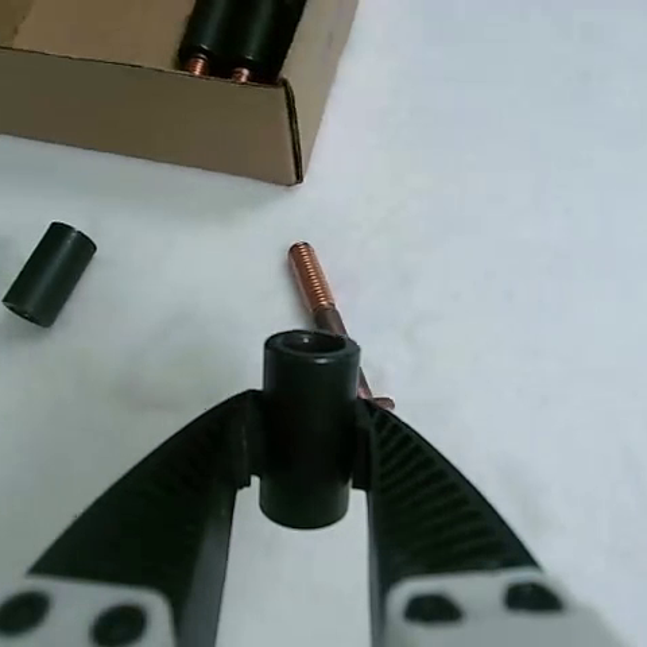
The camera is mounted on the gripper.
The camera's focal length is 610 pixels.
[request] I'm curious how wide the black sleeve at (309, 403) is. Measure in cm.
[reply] 2.0 centimetres or so.
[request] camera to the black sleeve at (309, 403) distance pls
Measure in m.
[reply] Somewhere near 0.123 metres.
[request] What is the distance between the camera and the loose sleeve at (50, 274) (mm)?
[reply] Roughly 210 millimetres.
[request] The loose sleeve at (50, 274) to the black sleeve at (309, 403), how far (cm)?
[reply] Roughly 13.1 centimetres in a straight line.
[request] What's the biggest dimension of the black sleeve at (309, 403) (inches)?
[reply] It comes to about 1.7 inches.
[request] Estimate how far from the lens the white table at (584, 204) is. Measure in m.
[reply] I'd estimate 0.229 metres.
